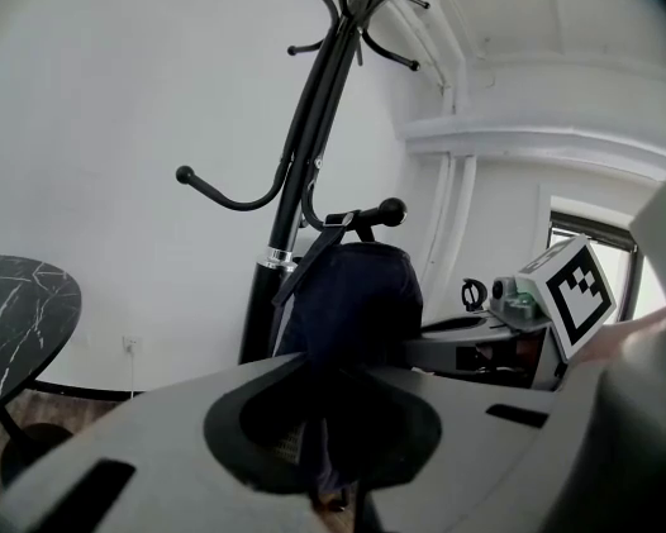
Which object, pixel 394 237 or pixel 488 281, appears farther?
pixel 394 237

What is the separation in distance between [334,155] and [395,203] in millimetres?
1015

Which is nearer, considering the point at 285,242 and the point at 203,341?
the point at 285,242

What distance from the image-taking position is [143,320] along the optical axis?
0.551 m

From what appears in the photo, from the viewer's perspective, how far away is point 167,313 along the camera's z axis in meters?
0.619

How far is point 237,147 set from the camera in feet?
2.097

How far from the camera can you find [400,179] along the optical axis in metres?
1.498

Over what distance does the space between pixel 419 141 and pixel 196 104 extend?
160.8 centimetres

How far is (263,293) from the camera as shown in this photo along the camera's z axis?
0.726 feet

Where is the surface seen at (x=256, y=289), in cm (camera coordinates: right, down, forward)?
(-9.3, 2.8, 22.1)

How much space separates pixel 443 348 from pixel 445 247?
1435 mm

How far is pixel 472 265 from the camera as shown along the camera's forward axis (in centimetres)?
127.8

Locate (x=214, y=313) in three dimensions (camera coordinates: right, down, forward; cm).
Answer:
(-53.6, 22.0, 76.7)

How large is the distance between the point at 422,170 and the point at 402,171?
9.67 inches

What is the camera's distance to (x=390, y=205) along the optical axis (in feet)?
0.456

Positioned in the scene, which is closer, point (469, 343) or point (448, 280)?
point (469, 343)

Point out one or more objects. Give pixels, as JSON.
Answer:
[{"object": "dark bag", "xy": [352, 298]}]

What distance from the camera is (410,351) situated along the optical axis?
148mm
